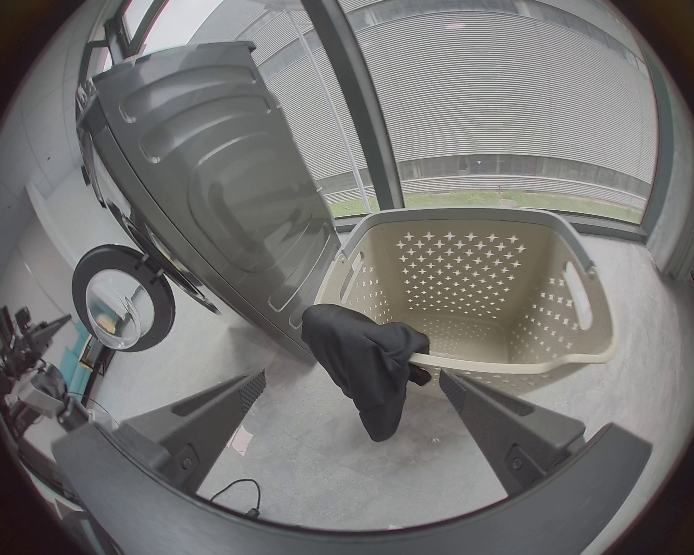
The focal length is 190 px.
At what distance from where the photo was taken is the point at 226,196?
0.910ft

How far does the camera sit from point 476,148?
540 mm

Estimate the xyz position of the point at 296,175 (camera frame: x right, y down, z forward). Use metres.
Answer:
(-0.126, -0.252, 0.422)

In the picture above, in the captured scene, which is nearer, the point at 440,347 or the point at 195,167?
the point at 195,167

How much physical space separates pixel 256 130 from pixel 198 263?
292mm

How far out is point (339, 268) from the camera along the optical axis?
0.980 ft

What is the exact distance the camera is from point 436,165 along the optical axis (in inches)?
25.91

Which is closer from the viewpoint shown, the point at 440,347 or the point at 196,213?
the point at 196,213

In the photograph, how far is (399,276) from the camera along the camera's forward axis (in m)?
0.451

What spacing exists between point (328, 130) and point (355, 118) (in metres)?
0.192

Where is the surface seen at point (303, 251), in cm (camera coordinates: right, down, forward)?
(-11.1, -6.5, 46.8)

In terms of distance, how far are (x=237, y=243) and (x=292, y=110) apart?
0.724m

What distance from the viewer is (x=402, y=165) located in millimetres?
711

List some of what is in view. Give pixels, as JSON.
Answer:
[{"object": "thin black cable", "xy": [242, 480]}]

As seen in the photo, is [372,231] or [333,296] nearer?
[333,296]

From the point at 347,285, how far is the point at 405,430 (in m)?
0.374

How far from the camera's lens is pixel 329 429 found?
0.406 meters

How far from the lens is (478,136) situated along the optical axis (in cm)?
50.3
